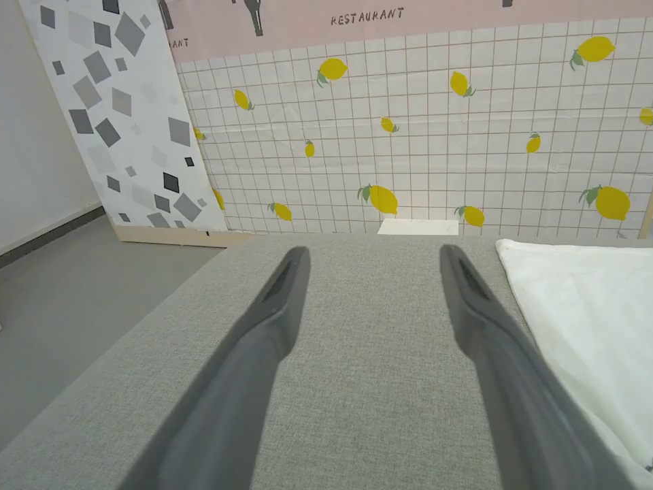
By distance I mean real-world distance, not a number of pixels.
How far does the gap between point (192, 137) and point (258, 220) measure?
1.087ft

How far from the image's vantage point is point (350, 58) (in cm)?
81.5

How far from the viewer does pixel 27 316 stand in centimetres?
112.8

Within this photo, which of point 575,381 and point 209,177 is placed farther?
point 209,177

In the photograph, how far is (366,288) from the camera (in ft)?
1.148

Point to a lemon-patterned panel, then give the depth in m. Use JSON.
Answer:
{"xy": [444, 122], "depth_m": 0.816}

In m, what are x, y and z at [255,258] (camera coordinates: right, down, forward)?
(-0.095, 0.018, 0.461)

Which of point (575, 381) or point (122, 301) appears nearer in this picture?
point (575, 381)

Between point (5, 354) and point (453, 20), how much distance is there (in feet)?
4.791

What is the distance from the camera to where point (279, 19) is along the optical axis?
2.704 feet

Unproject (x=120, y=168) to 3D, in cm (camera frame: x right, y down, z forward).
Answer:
(-74.8, -28.1, 126.8)

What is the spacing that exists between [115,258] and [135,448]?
4.456 ft

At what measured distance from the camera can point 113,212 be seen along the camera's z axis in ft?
4.661

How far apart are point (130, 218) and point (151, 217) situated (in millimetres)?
113

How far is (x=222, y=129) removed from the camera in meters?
1.042

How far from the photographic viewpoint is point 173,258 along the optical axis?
4.305 feet

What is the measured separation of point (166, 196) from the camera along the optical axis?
1.268 meters

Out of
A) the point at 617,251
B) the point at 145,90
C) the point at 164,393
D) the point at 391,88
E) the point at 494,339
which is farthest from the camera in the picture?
the point at 145,90
